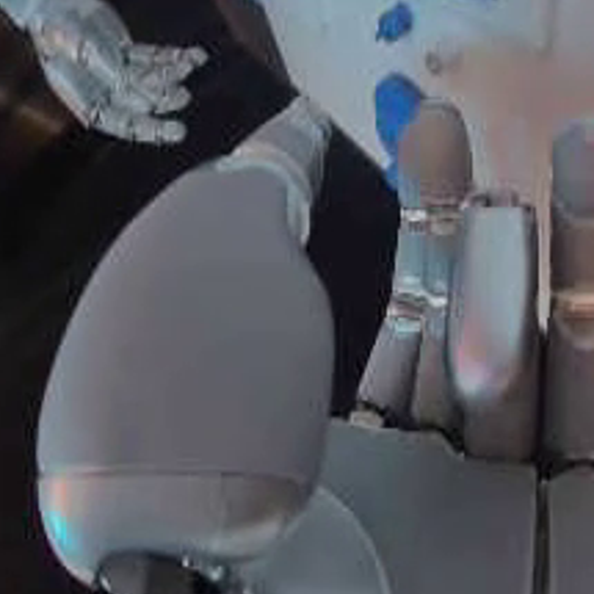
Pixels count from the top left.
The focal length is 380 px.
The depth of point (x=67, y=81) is 26.8 centimetres.
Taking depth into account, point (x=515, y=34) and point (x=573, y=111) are 3.2 centimetres apart.
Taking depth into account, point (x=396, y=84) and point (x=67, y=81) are 27.7 centimetres apart.
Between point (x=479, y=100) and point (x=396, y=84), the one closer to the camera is point (x=479, y=100).
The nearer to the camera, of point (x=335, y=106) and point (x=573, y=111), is point (x=573, y=111).
